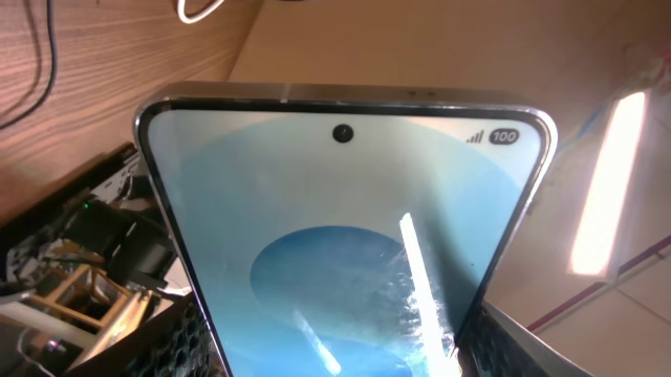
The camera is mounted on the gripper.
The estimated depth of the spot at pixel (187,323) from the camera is 3 inches.
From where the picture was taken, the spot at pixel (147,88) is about 20 inches away.
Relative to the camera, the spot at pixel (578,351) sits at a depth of 76 inches.
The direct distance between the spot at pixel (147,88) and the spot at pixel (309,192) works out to 21 inches.
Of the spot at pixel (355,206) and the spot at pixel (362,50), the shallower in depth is the spot at pixel (355,206).
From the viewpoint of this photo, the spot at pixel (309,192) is 3 inches away.
